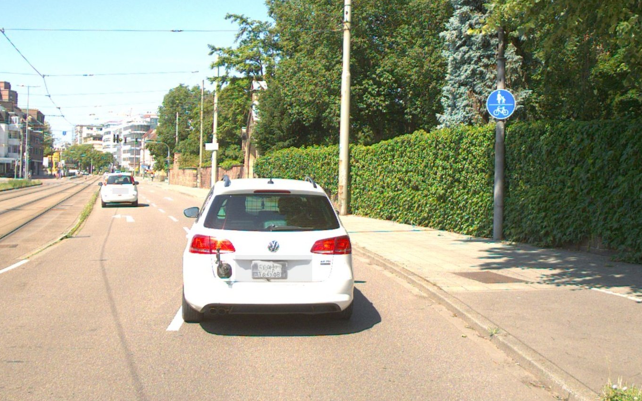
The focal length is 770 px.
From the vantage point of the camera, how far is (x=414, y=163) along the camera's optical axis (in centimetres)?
2161

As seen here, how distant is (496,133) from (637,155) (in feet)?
13.9

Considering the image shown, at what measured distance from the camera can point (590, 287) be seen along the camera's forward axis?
9427 mm

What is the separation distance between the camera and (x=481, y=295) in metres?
8.92

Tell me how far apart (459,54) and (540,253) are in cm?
963

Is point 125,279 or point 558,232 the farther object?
point 558,232

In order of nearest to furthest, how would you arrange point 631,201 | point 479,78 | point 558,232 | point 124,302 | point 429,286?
point 124,302 < point 429,286 < point 631,201 < point 558,232 < point 479,78

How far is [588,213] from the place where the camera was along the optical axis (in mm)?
13763

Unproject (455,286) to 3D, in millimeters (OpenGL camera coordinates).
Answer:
(1664, -1008, -9530)

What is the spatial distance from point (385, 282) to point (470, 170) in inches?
332

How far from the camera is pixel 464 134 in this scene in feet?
59.4

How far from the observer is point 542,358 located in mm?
6094

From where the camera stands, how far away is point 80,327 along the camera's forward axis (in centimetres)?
766

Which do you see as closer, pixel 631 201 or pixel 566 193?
pixel 631 201

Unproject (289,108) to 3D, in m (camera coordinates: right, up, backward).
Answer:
(-1.70, 4.68, -40.79)

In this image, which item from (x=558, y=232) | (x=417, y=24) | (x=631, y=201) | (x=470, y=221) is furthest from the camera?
(x=417, y=24)

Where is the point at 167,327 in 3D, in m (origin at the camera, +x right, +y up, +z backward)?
(-1.51, -1.19, -7.59)

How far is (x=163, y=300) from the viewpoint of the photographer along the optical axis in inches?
350

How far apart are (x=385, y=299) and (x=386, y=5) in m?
35.5

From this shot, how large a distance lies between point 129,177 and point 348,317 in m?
30.5

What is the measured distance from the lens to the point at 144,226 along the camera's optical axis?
2072 centimetres

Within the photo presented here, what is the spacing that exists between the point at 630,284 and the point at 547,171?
5.51 meters

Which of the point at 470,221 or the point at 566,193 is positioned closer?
the point at 566,193
